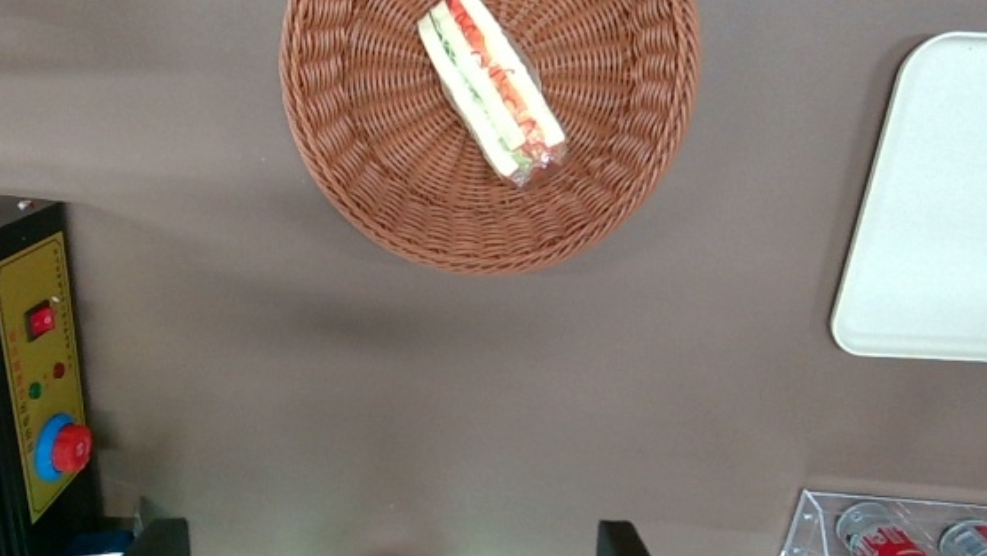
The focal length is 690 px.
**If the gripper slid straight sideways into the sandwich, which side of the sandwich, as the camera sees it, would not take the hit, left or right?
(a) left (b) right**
(b)

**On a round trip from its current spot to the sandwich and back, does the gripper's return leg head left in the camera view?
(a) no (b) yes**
(b)

